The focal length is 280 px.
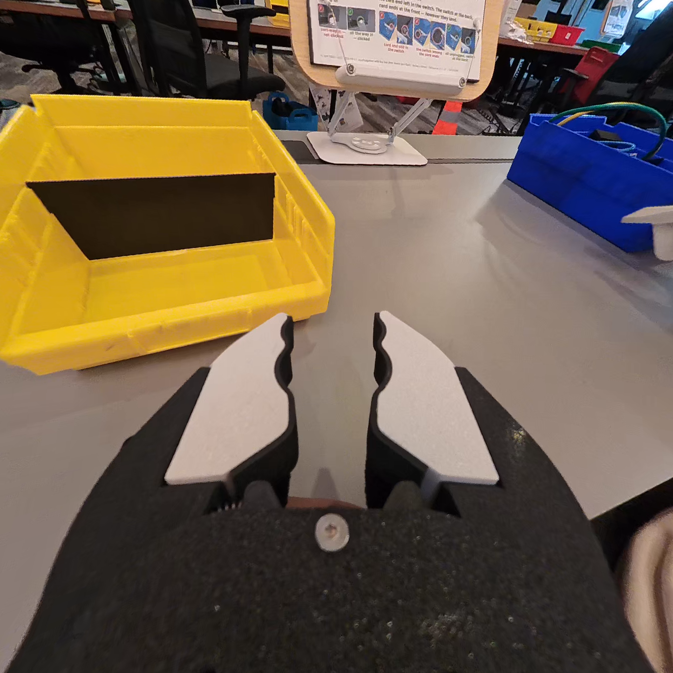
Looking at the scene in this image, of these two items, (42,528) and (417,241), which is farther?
(417,241)

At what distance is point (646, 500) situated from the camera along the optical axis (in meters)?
0.237

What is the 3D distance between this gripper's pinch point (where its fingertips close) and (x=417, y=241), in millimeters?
288

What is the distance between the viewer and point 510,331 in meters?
0.291

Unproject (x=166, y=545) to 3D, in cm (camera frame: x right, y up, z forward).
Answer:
(-2.9, -3.5, 4.7)

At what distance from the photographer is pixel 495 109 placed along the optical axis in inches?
158.57

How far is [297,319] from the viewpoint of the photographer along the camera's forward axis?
0.791 ft

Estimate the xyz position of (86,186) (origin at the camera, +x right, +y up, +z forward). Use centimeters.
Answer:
(-20.7, 12.4, 23.3)

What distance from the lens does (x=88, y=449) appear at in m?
0.179

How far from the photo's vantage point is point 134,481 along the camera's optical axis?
0.060 meters

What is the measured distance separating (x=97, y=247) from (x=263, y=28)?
2077 millimetres

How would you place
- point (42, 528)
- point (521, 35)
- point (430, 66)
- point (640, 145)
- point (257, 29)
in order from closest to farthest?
point (42, 528) → point (430, 66) → point (640, 145) → point (257, 29) → point (521, 35)

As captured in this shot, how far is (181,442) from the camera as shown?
6.8cm

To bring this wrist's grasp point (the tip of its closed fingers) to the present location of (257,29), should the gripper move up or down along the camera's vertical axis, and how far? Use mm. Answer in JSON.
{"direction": "up", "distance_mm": 1683}

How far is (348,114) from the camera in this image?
2.113 m

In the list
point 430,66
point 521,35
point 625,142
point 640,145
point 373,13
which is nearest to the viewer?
point 373,13

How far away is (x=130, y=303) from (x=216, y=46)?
502.2cm

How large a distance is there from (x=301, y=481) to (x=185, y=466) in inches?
5.32

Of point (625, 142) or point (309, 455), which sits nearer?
point (309, 455)

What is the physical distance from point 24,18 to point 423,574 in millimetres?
2836

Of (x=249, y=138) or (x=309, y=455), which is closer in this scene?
(x=309, y=455)

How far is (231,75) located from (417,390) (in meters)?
1.827

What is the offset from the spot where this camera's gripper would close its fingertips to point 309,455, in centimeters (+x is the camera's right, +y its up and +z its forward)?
(-1.7, -9.1, 4.9)

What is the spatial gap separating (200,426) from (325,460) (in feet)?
0.447

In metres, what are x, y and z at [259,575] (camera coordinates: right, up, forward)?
(-0.012, -0.037, 0.044)

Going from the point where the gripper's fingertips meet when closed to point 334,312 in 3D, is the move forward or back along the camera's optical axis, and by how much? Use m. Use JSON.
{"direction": "forward", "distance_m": 0.137}

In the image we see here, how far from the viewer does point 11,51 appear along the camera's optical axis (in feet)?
5.647
